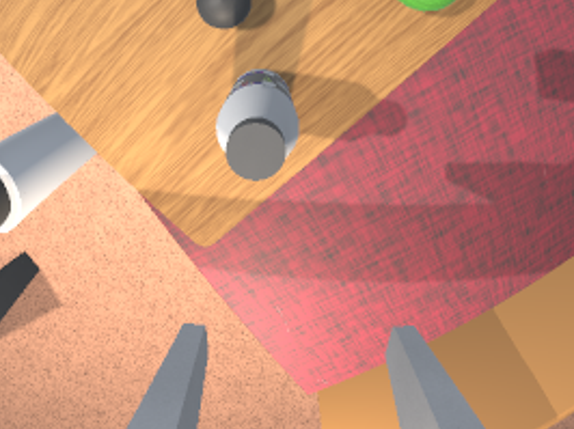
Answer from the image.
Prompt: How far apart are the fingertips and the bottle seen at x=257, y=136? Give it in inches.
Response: Roughly 4.2 inches.

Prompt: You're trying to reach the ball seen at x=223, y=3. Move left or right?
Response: Left.

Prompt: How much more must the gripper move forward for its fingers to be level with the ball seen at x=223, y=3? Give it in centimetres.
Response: Roughly 20.5 centimetres.

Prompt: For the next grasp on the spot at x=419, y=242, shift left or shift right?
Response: Right.

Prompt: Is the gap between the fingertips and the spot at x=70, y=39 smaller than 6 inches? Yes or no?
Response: No.

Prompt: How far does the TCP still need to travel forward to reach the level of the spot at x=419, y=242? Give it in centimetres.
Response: Roughly 25.8 centimetres.

